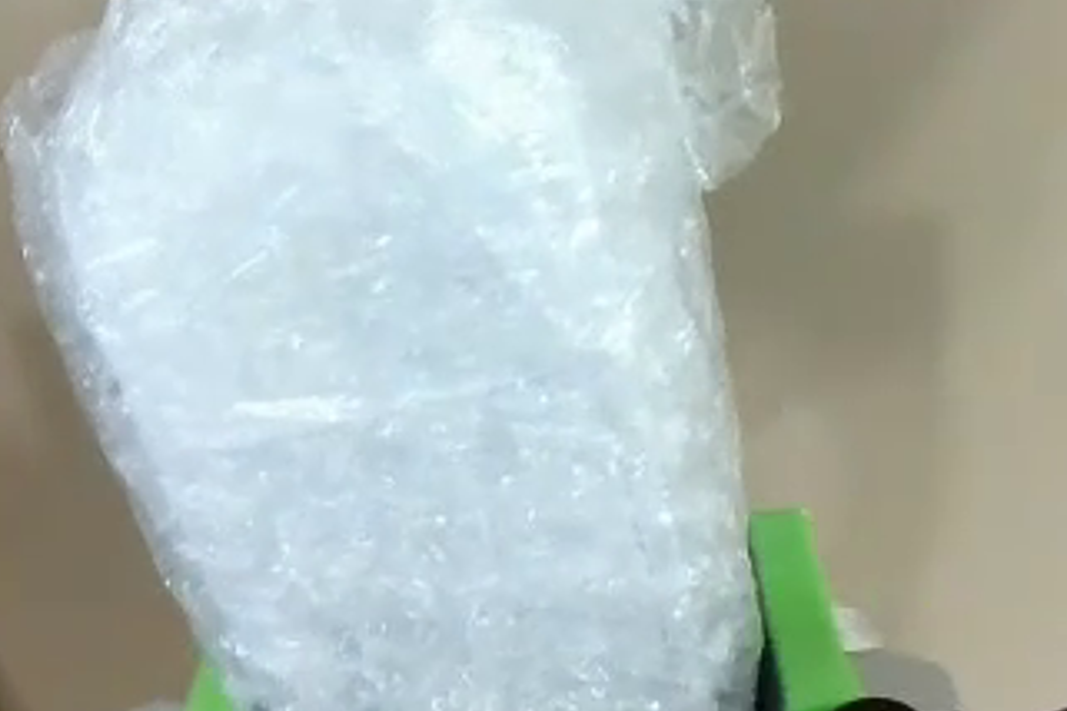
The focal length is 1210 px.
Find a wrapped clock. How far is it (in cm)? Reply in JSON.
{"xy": [437, 440], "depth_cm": 10.0}
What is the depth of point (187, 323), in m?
0.097
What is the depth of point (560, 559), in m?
0.105
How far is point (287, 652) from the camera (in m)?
0.108
